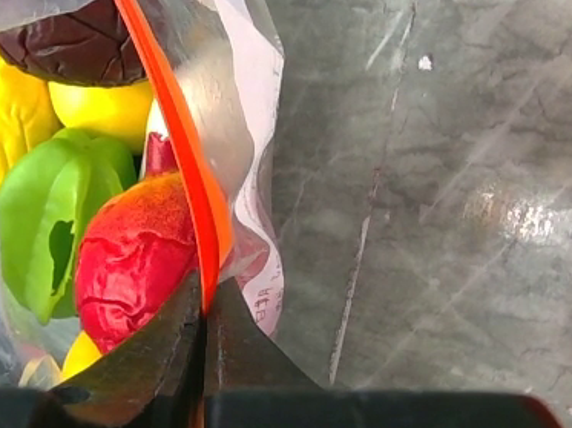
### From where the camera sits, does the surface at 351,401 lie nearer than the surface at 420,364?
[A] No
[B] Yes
B

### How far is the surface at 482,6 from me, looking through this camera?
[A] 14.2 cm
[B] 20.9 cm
B

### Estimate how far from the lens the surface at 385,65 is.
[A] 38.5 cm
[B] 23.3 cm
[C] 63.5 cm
B

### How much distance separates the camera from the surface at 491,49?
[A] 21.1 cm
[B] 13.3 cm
A

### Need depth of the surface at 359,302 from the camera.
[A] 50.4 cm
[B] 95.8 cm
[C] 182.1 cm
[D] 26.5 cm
D

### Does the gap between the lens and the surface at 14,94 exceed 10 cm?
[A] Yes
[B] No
A

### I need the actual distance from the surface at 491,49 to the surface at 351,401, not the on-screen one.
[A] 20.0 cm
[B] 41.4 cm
A

